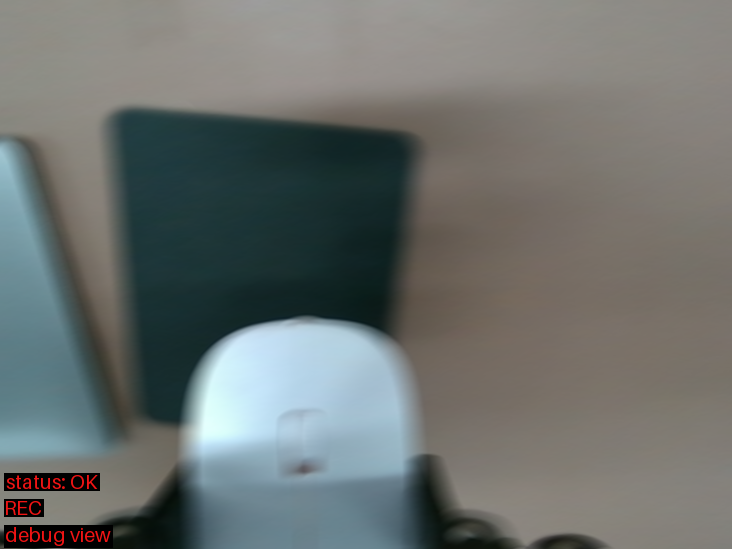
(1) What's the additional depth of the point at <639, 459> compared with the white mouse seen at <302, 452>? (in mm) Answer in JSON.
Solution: {"value_mm": 226}
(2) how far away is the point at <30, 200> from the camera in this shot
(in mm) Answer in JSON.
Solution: {"value_mm": 280}
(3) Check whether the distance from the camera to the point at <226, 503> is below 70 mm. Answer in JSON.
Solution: {"value": false}
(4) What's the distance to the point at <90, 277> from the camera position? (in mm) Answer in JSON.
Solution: {"value_mm": 309}
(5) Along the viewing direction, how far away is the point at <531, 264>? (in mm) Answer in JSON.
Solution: {"value_mm": 307}
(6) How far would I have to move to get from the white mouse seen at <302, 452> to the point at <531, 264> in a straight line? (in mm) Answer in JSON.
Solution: {"value_mm": 209}
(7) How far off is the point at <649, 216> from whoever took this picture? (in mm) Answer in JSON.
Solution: {"value_mm": 296}
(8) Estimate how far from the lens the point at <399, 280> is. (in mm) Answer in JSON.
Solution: {"value_mm": 311}
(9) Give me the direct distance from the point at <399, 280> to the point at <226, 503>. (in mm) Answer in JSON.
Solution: {"value_mm": 191}
